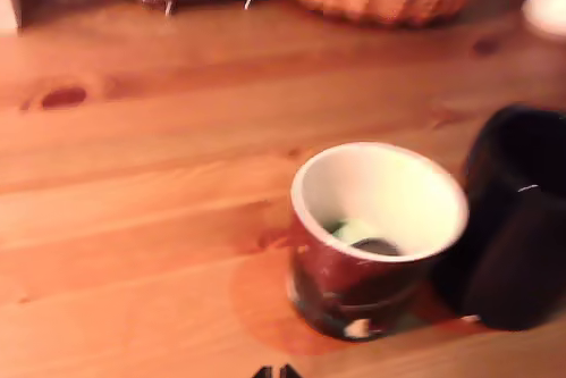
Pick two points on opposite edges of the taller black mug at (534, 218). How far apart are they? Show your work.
Actual span ≈ 12.3 cm
Edges: (506, 329), (562, 113)
Apparent span = √((562 - 506)² + (329 - 113)²) = 223 px
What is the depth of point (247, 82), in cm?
45.3
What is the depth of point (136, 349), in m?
0.280
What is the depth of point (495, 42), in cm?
53.0
